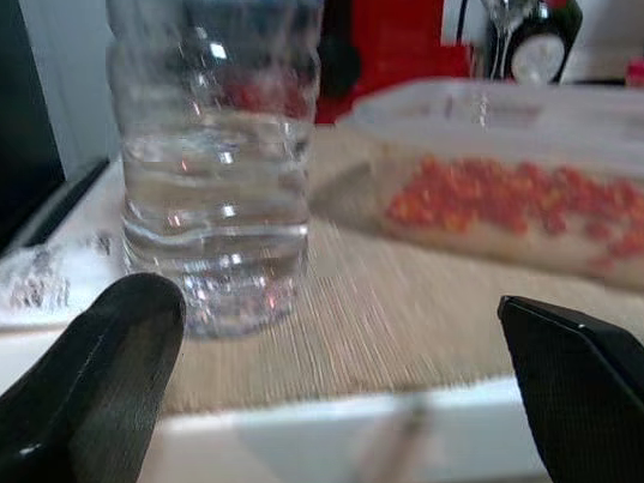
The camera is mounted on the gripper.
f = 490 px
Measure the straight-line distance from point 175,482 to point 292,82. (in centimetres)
11.5 centimetres
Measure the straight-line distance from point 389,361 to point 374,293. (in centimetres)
3.9 centimetres
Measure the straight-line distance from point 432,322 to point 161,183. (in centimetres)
10.3 centimetres
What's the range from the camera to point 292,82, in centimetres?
13.4 centimetres
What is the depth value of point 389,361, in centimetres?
15.6 centimetres
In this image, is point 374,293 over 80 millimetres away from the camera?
yes
